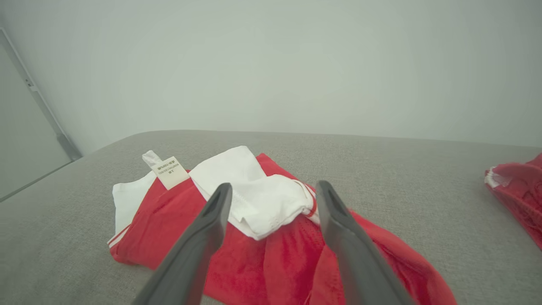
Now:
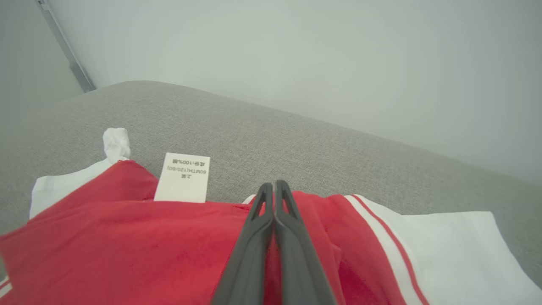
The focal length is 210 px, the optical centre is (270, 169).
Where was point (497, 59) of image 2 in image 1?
[367, 79]
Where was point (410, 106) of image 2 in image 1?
[329, 116]
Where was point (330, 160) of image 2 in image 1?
[287, 145]
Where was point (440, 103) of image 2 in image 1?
[346, 110]
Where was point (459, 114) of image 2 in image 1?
[358, 114]
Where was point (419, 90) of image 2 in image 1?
[332, 104]
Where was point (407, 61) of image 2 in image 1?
[320, 89]
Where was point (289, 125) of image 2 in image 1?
[257, 134]
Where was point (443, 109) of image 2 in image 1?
[348, 113]
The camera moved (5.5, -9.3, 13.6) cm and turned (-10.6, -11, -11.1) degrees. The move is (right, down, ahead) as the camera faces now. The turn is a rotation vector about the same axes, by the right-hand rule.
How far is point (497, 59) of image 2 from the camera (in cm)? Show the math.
Same point in image 1: (367, 79)
Lens distortion: too large to triangulate
Depth by eye ~ 28.0 cm
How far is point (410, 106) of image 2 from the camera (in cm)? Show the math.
Same point in image 1: (329, 116)
Lens distortion: small
Without the rotation = (329, 116) rotated by (10.6, 11, 11.1) degrees = (396, 85)
Parallax in y = 85 - 106 = -21 px
Pixels from centre = 85 - 169 = -84 px
Depth = (focal length * move down - pixels from centre * move ahead) / parallax = (210 * (-9.3) - (-84) * 13.6) / (-21) = (-1953 - (-1142.4)) / (-21) = -810.6 / (-21) = 38.6 cm
